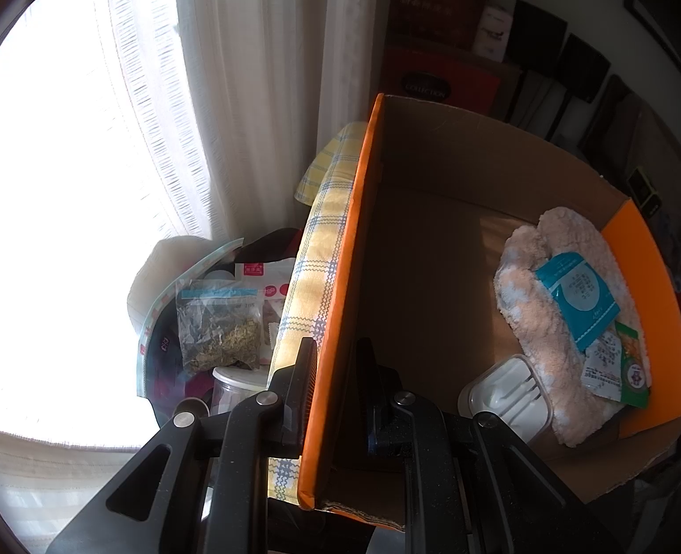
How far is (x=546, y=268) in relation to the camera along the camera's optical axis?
16.8 cm

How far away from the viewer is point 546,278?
163mm

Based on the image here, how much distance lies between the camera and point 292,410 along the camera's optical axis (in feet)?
0.238

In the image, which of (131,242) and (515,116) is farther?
(515,116)

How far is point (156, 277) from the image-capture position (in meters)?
0.324

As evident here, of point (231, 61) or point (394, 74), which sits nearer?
point (231, 61)

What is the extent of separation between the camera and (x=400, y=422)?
0.229 feet

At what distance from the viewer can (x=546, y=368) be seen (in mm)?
134

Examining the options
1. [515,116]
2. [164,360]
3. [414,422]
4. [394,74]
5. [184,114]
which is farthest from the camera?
[515,116]

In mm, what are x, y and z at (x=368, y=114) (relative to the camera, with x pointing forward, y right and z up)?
(337, 42, 234)

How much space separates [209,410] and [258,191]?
33.3cm

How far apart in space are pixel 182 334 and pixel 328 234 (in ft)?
0.856

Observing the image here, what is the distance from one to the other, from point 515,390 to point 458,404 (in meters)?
0.041

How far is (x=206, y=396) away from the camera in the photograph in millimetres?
333

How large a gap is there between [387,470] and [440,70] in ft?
2.174

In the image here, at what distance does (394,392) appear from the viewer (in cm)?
8.1

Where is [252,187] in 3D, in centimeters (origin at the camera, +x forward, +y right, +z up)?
(37.4, -13.2, 13.4)

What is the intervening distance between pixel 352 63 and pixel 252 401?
348mm

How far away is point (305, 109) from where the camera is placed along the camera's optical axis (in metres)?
0.330

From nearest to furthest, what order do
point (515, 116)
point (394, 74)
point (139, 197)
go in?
point (139, 197) → point (394, 74) → point (515, 116)

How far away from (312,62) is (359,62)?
7.4 centimetres

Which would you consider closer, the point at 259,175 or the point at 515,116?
the point at 259,175

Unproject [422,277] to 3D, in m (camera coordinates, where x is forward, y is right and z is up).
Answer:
(0.192, 0.061, -0.001)
